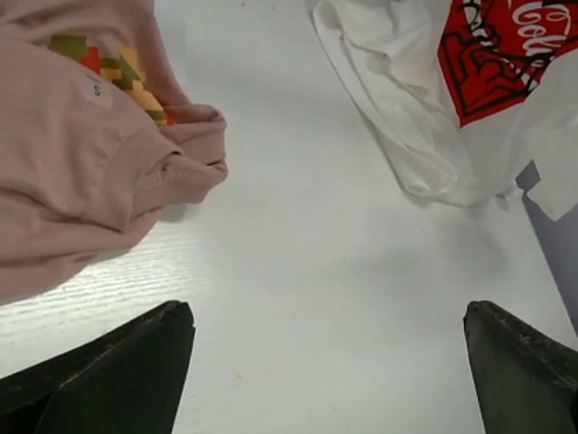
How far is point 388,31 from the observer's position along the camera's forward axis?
0.732 m

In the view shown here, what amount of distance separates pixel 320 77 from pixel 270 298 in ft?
0.932

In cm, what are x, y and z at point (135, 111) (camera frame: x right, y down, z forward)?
(-9.9, -6.8, 37.3)

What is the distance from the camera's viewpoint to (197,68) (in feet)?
1.642

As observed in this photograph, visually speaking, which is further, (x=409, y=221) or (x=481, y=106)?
(x=481, y=106)

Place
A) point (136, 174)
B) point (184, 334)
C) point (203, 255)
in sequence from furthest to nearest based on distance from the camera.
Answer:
1. point (203, 255)
2. point (136, 174)
3. point (184, 334)

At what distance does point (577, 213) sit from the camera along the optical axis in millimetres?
812

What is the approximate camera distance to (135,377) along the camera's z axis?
11.2cm

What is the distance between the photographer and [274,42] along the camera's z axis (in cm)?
58.6

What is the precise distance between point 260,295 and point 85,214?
0.148 m

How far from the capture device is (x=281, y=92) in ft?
1.837

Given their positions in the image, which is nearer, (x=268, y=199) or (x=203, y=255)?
(x=203, y=255)

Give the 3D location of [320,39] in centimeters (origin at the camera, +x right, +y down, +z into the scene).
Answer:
(3.8, -20.5, 64.4)

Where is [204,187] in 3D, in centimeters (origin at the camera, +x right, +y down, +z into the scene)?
(-6.0, -2.1, 40.4)

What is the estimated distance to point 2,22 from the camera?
33.2cm

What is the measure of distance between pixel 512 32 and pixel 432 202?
280 mm

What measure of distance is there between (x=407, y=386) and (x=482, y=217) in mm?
312

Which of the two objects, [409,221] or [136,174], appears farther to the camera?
[409,221]

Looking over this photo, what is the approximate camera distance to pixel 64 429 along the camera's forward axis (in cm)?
8.5

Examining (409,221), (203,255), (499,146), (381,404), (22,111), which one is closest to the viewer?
(22,111)

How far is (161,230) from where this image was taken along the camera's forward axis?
1.338 feet

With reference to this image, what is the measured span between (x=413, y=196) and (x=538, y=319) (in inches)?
10.34

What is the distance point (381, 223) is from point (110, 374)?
1.611 ft
